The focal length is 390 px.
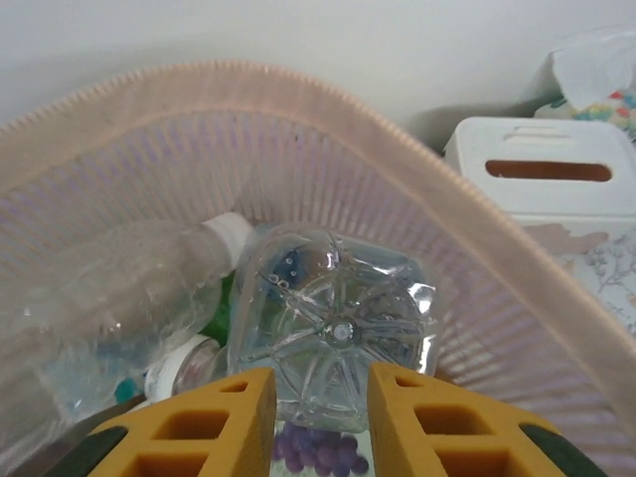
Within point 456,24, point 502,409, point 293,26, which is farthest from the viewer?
point 456,24

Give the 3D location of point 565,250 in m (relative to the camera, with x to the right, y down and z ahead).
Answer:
(0.285, 0.014, 0.439)

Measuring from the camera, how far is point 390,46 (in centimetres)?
36.6

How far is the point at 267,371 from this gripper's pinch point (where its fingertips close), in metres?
0.01

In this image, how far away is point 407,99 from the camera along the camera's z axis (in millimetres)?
441

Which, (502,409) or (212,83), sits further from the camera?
(212,83)

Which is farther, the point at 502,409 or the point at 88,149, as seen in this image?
the point at 88,149

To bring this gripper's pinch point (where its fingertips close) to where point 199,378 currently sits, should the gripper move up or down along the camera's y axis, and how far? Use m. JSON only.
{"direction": "down", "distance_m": 0.034}

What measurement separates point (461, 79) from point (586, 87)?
0.17 m

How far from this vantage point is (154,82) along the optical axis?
0.14 m

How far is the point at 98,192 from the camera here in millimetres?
161

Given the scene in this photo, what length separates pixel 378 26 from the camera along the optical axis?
34.3 centimetres

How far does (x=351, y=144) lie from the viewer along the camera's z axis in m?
0.15

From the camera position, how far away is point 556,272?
0.11 metres

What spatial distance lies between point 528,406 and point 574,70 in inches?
18.93

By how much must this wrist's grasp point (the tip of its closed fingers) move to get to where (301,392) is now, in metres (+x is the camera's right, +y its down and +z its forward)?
(-0.006, 0.016, 0.035)

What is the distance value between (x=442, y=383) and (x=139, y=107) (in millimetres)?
133

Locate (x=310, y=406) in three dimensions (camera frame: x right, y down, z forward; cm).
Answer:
(-0.1, 5.5, 12.7)

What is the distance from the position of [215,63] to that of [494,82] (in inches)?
16.66

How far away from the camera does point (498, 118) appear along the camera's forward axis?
41.4 centimetres

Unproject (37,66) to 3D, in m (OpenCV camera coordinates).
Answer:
(-0.201, -0.126, 0.282)

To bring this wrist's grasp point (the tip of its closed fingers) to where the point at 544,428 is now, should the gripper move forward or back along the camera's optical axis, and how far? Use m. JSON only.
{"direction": "back", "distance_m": 0.032}

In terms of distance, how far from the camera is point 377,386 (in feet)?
0.26

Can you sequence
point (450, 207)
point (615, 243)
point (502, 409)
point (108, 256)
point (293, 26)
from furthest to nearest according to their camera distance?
point (615, 243), point (293, 26), point (108, 256), point (450, 207), point (502, 409)

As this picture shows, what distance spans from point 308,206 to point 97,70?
0.23m

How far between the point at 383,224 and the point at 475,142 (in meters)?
0.29
